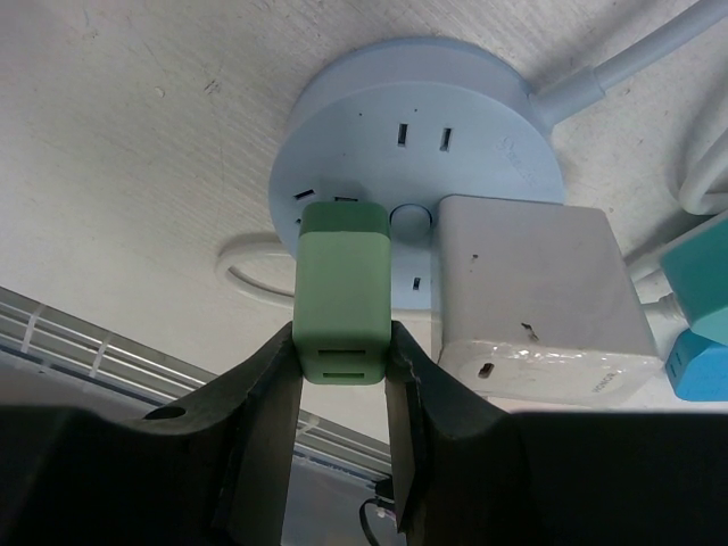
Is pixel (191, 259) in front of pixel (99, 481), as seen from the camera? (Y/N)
N

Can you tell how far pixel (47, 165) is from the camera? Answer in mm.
Approx. 189 mm

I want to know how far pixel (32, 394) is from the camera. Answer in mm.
Approx. 369 mm

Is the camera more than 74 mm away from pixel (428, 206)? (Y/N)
Y

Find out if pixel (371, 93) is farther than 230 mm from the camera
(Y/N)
N

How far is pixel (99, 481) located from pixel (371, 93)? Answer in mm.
Approx. 110 mm

